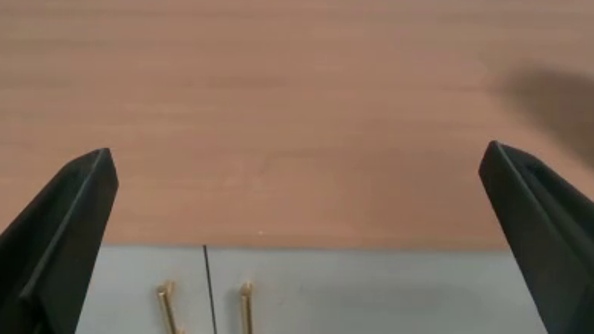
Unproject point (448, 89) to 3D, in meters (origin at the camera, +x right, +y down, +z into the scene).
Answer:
(0.194, -0.100, 0.656)

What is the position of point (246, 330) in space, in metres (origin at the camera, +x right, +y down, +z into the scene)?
(-0.054, 0.173, 0.515)

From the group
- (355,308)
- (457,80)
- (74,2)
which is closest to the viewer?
(355,308)

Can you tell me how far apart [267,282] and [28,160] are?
0.903 feet

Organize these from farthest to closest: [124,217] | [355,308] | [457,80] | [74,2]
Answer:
[74,2]
[457,80]
[355,308]
[124,217]

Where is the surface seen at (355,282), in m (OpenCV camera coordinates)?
(0.057, 0.115, 0.493)

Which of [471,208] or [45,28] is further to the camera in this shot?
[45,28]

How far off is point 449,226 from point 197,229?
227 mm

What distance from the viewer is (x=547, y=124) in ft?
1.973

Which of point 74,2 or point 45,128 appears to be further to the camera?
point 74,2

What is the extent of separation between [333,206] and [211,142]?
0.156m

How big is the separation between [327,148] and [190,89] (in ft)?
0.656

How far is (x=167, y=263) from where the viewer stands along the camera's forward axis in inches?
18.11

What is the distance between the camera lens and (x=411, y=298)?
1.700 feet

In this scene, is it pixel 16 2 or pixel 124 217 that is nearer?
pixel 124 217

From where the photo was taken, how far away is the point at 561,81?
26.87 inches

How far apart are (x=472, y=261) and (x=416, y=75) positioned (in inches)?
11.63

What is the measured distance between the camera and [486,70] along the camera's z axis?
2.300 ft

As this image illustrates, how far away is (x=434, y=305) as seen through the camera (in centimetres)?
53.3

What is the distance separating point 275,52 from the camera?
705 mm

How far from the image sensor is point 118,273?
0.466m

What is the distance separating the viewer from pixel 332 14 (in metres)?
0.825

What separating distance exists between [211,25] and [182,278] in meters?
0.437
